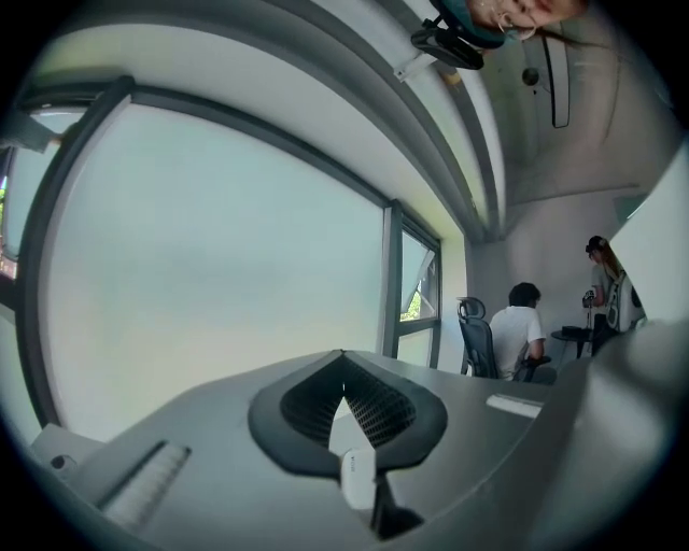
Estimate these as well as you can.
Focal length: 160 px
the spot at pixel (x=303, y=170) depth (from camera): 71.6 cm.
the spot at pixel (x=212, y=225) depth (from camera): 46.1 cm.
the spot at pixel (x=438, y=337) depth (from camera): 153.4 cm.
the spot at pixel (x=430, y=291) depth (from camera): 167.9 cm.
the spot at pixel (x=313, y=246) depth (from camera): 74.1 cm.
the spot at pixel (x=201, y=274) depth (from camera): 43.5 cm.
